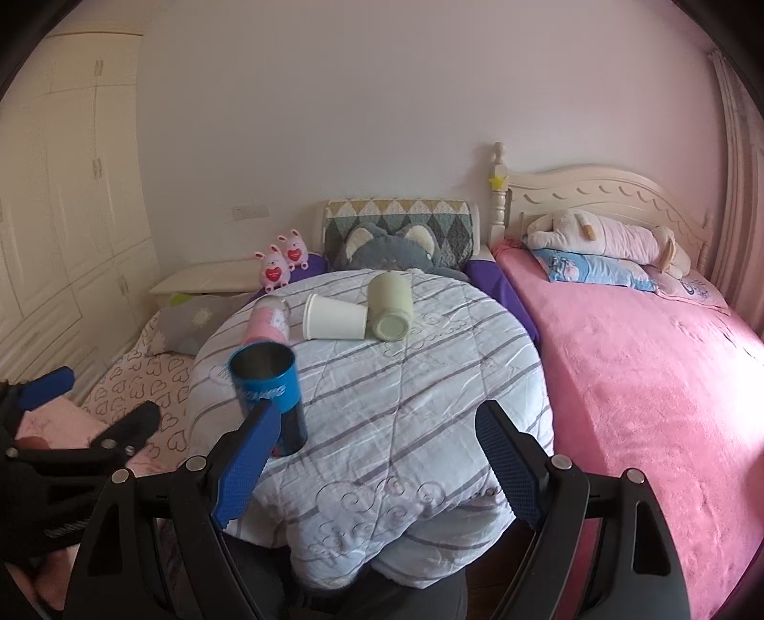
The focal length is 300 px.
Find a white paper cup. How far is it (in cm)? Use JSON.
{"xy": [330, 319], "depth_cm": 43.4}
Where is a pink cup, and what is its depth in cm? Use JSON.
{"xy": [269, 319], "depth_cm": 40.5}
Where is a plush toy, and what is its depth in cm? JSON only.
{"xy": [412, 248], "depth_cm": 112.5}
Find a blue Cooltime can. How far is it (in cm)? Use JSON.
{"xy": [263, 369], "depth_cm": 26.8}
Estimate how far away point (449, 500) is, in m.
0.25
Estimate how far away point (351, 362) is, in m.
0.41
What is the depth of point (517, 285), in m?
0.98
